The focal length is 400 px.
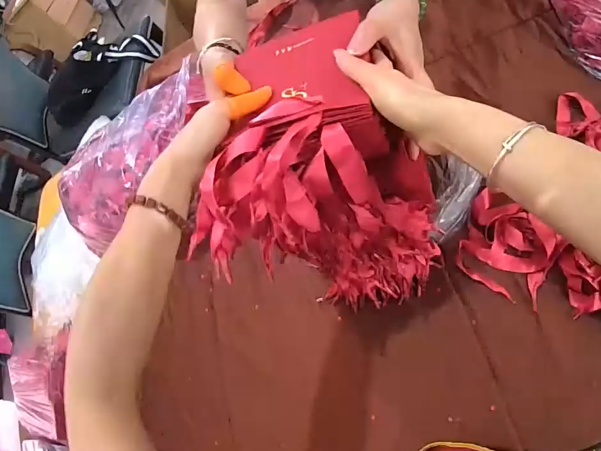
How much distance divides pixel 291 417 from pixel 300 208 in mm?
329

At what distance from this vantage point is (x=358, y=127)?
29.7cm

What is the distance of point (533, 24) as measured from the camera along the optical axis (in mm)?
500

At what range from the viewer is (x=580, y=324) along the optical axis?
0.368 m

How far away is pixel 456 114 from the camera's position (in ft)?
0.823

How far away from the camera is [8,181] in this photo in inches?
80.05

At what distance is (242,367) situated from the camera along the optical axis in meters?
0.558

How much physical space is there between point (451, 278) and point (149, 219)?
14.07 inches

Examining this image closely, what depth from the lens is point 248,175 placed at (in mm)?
315

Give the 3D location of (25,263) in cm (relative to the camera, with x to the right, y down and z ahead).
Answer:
(-96.8, 13.6, 112.2)

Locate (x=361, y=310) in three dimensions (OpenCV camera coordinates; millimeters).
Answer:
(77, 111, 502)

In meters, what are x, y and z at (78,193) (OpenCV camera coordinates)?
(-0.415, -0.055, 0.647)

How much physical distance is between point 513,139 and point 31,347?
3.155 ft

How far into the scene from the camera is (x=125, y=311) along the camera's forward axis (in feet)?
0.836

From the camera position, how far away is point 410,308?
47.9 cm
